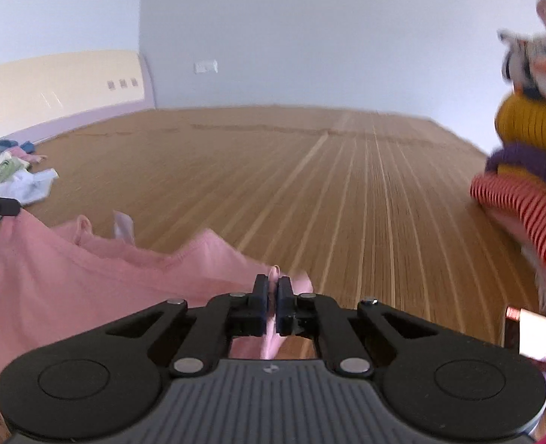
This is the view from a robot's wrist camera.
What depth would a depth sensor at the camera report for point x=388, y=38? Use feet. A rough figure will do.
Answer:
4 ft
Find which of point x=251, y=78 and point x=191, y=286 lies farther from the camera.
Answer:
point x=251, y=78
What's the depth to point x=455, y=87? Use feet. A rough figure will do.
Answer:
4 ft
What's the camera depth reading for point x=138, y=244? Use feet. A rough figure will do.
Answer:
1 ft
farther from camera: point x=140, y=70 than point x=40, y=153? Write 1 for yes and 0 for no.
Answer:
1
